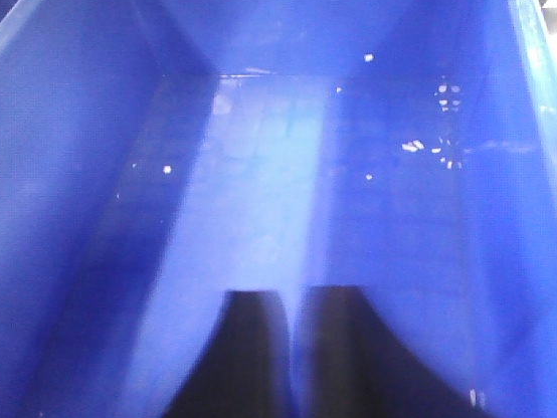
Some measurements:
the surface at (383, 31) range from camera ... 485 mm.
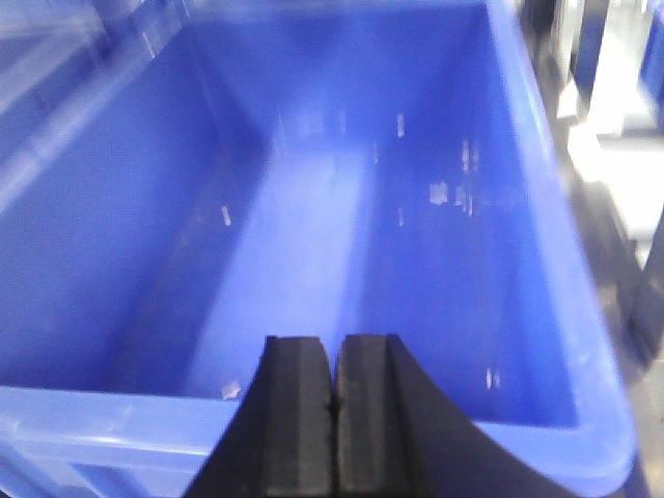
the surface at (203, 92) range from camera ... 621 mm.
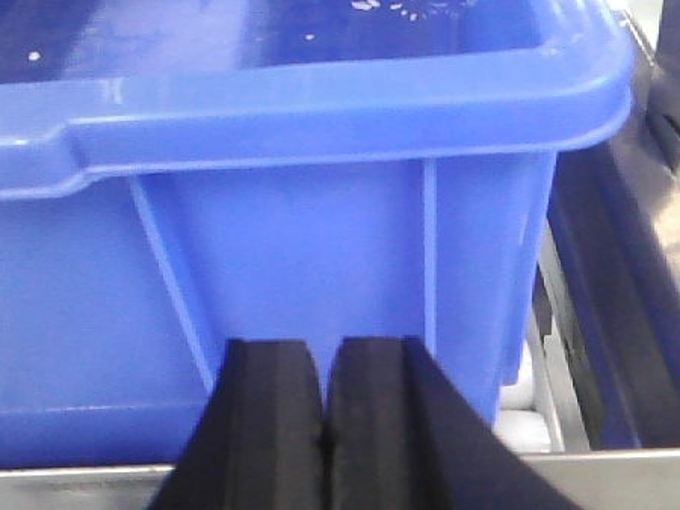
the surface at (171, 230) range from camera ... 189 mm.
